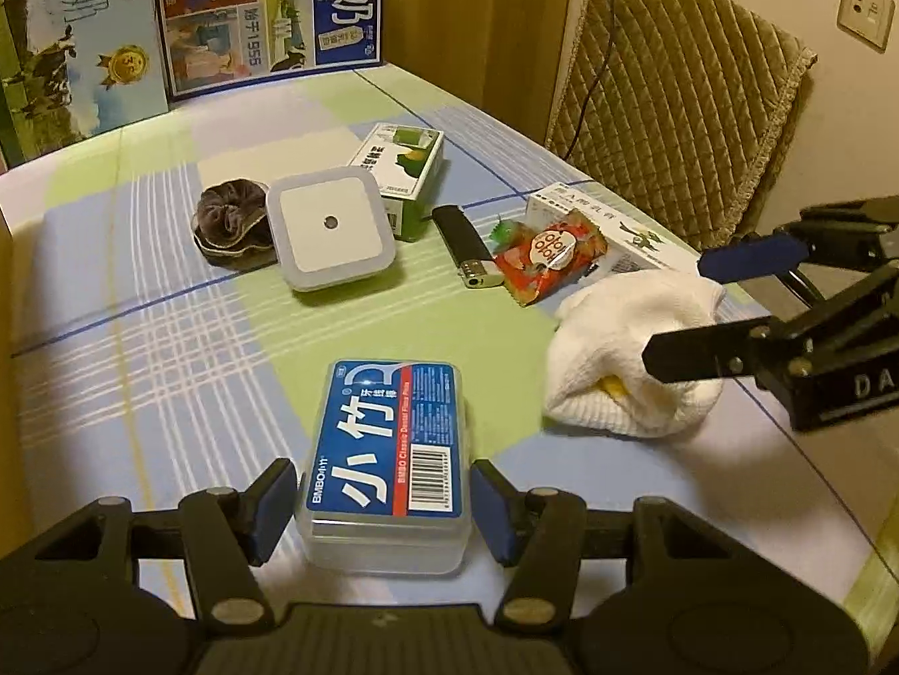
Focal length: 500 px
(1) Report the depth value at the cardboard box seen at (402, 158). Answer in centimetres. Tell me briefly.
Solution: Maybe 33.1 cm.
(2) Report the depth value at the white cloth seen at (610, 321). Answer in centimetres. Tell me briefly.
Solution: Maybe 19.5 cm.
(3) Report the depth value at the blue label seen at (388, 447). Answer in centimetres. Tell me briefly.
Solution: Maybe 15.5 cm.
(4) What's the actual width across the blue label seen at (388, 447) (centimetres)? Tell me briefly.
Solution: Something like 4.5 cm.
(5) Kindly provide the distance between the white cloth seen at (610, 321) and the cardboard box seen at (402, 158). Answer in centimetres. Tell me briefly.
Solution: ~20.0 cm
